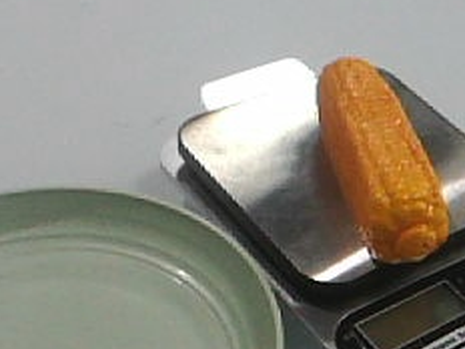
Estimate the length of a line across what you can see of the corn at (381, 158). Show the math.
True size ≈ 4.1 cm
Edge pixels: (338, 178), (420, 141)
Apparent size = √((420 - 338)² + (178 - 141)²) = 90 px
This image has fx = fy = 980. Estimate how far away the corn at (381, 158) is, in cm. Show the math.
Depth = focal length × true size / apparent size = 980 × 4.1 / 90 = 44.6 cm
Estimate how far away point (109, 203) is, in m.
0.475
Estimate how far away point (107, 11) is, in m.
0.660
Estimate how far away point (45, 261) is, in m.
0.466
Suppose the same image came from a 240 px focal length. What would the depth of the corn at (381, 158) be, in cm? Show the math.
Depth = focal length × true size / apparent size = 240 × 4.1 / 90 = 10.9 cm
